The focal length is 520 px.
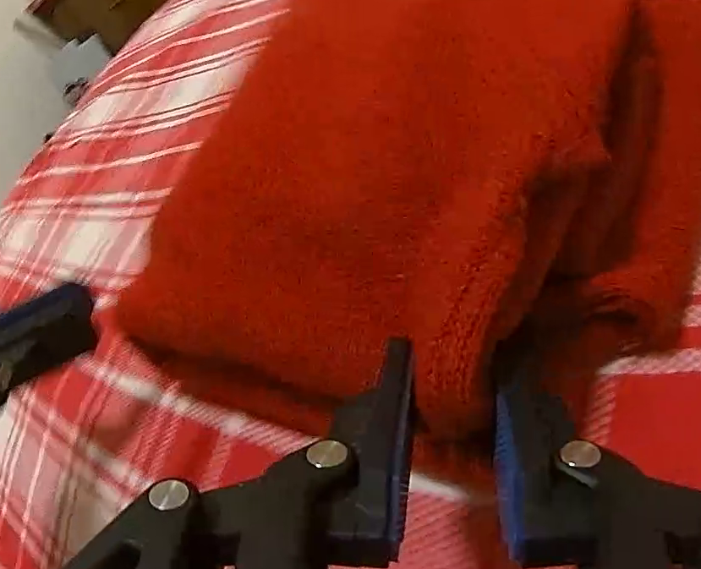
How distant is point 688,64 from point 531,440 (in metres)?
0.161

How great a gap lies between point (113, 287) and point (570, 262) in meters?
0.277

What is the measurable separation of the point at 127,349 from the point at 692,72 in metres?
0.284

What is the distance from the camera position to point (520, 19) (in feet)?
0.510

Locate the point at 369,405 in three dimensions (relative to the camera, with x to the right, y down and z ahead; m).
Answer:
(0.003, 0.023, 0.098)

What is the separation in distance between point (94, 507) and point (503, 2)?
277 millimetres

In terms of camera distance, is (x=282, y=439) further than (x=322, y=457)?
Yes

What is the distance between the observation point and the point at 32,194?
1.686 feet

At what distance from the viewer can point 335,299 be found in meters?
0.136

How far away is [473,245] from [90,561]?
105 mm

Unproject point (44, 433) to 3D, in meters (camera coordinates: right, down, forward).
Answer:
(-0.183, 0.091, 0.261)

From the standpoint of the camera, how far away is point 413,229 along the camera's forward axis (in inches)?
5.25

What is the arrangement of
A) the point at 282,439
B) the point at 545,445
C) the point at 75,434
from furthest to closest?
the point at 75,434 → the point at 282,439 → the point at 545,445

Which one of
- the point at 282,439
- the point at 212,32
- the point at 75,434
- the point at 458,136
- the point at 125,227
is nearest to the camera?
the point at 458,136

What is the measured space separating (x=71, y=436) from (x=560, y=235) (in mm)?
255

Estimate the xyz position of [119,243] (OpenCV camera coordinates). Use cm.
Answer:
(-16.1, -2.3, 33.7)

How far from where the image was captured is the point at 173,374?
0.221 metres

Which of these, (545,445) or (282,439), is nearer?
(545,445)

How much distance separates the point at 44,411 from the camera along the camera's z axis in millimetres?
271

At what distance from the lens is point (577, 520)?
0.067m

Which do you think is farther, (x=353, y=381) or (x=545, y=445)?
(x=353, y=381)

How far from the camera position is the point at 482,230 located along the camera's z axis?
0.123m

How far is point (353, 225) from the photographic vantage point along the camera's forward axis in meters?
0.138
